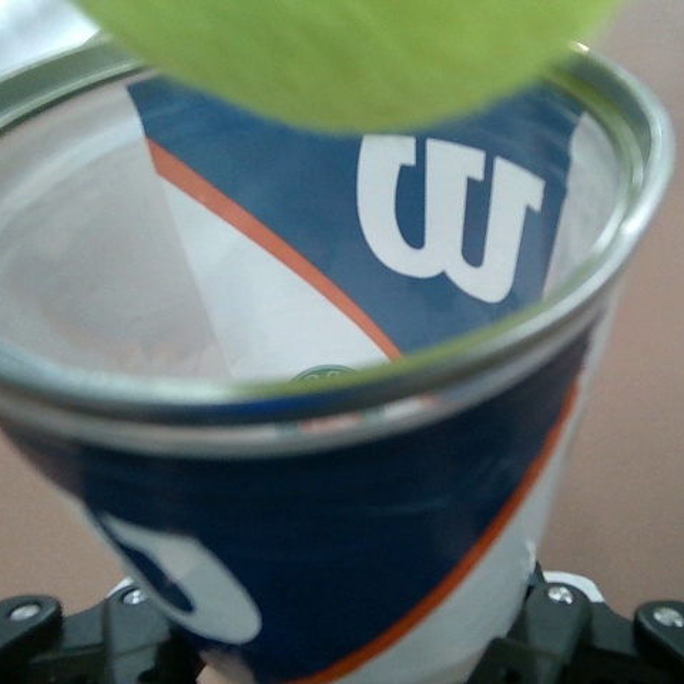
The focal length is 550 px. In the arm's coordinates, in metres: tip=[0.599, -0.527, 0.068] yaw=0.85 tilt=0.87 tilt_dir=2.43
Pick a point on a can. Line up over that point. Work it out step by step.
Can: at (297, 356)
Where the gripper would land: (383, 634)
Offset right in the image ≈ -0.015 m
Offset up in the image ≈ 0.026 m
Image right, in the arm's axes = (cos(yaw), sin(yaw)) = (cos(0.85), sin(0.85)) = (0.660, 0.751)
Image up, in the arm's axes = (-sin(yaw), cos(yaw)) = (-0.751, 0.660)
Move = offset right * image right + offset up * image up = -0.015 * (0.660, 0.751) + 0.026 * (-0.751, 0.660) = (-0.029, 0.006) m
Target = tip + move = (0.599, -0.527) + (-0.029, 0.006) = (0.570, -0.521) m
Distance to move = sqrt((-0.029)^2 + 0.006^2) = 0.030 m
Lined up to begin with (within 0.02 m)? 0.030 >= 0.02, so no
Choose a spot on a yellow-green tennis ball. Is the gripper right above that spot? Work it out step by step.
Yellow-green tennis ball: at (329, 64)
Where the gripper would land: (383, 634)
Offset right in the image ≈ 0.003 m
Offset up in the image ≈ 0.020 m
Image right, in the arm's axes = (cos(yaw), sin(yaw)) = (cos(0.85), sin(0.85)) = (0.660, 0.751)
Image up, in the arm's axes = (-sin(yaw), cos(yaw)) = (-0.751, 0.660)
Move = offset right * image right + offset up * image up = 0.003 * (0.660, 0.751) + 0.020 * (-0.751, 0.660) = (-0.013, 0.015) m
Target = tip + move = (0.599, -0.527) + (-0.013, 0.015) = (0.586, -0.512) m
Distance to move = sqrt((-0.013)^2 + 0.015^2) = 0.01985 m
Lined up (within 0.02 m)? 0.01985 < 0.02, so yes
